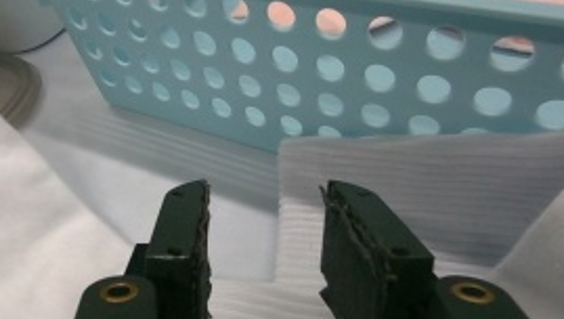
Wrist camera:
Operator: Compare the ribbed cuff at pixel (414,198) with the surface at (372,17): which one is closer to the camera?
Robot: The surface at (372,17)
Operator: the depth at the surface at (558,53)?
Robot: Roughly 111 millimeters
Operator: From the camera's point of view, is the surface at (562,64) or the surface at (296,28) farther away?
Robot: The surface at (296,28)
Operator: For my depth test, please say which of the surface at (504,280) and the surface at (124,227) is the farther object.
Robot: The surface at (124,227)
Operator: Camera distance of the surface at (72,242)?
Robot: Roughly 164 millimeters
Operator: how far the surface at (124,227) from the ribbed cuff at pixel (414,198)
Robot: Roughly 107 millimeters
